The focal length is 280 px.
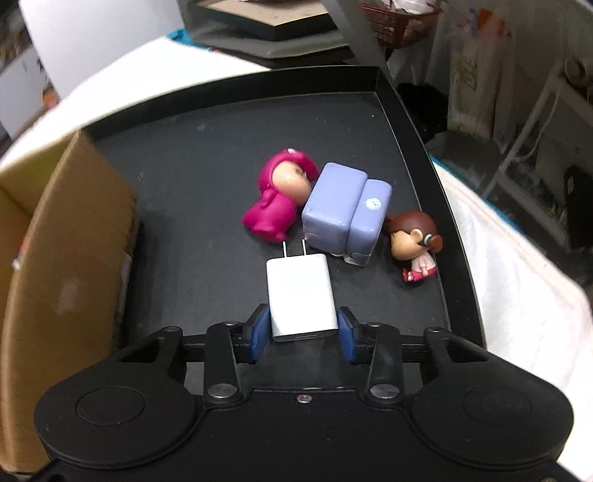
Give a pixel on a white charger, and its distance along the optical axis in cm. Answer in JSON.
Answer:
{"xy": [298, 293], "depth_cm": 13.7}

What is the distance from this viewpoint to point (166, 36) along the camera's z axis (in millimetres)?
467

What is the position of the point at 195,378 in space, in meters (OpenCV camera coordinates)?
(-0.064, 0.078, 0.139)

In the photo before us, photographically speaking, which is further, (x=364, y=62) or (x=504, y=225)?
(x=364, y=62)

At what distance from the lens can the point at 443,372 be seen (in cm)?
6.1

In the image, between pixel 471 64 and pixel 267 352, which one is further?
pixel 471 64

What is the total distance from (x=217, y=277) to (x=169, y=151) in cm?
15.1

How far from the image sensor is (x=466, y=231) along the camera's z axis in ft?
0.590

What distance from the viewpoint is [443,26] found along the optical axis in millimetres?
389

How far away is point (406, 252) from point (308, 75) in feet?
0.679

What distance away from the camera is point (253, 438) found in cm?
4.3

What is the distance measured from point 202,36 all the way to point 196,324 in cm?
71.3

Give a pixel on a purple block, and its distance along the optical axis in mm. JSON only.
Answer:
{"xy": [345, 211], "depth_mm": 151}

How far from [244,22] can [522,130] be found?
578 millimetres

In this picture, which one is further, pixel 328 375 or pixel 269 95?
pixel 269 95

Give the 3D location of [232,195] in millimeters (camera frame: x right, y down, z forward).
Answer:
(-57, -39, 210)

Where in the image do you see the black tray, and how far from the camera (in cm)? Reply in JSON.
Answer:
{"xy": [222, 148], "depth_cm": 23.6}

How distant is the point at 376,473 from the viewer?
3.4cm

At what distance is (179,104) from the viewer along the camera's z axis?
0.834 ft

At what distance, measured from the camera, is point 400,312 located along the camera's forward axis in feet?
0.536

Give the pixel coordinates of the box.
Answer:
(56,260)
